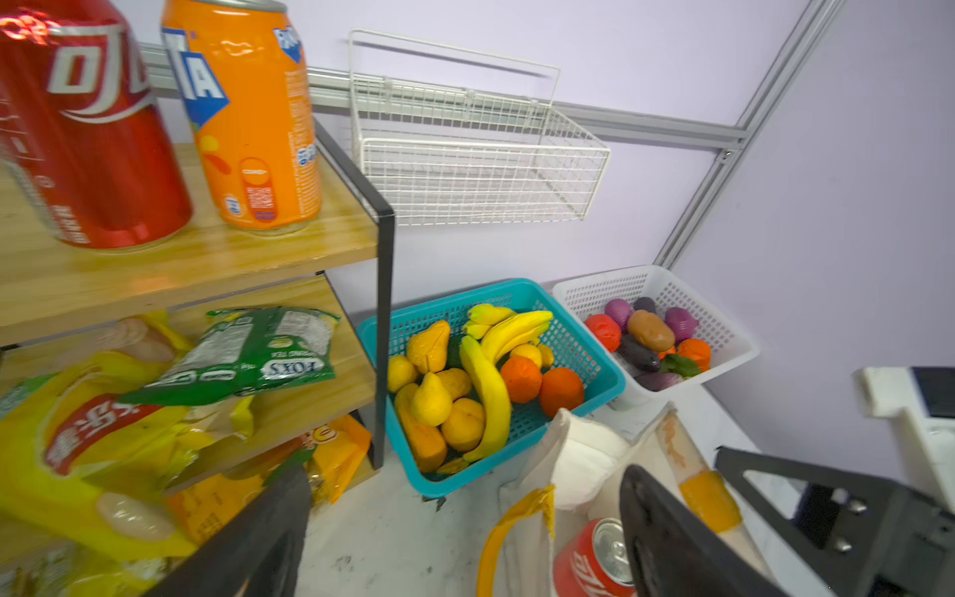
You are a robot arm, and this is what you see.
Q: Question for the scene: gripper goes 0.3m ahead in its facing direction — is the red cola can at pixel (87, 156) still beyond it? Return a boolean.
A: false
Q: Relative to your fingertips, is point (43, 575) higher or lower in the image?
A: lower
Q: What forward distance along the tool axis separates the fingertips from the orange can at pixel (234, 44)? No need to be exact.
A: 13cm
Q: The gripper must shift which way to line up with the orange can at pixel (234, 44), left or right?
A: left
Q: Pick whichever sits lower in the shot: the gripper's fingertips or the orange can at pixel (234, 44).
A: the gripper's fingertips
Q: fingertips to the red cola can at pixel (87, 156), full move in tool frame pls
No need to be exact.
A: left: 18cm, up: 7cm, forward: 11cm
